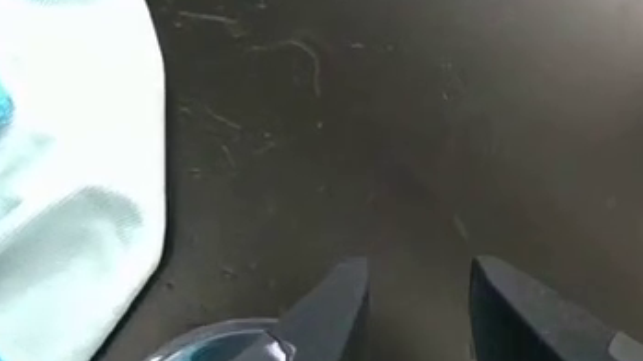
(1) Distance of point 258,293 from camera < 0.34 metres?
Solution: yes
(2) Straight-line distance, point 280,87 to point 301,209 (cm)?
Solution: 5.0
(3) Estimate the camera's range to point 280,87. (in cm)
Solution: 24.2
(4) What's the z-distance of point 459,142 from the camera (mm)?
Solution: 240
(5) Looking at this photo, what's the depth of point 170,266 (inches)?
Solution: 8.8
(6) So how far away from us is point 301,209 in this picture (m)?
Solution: 0.230
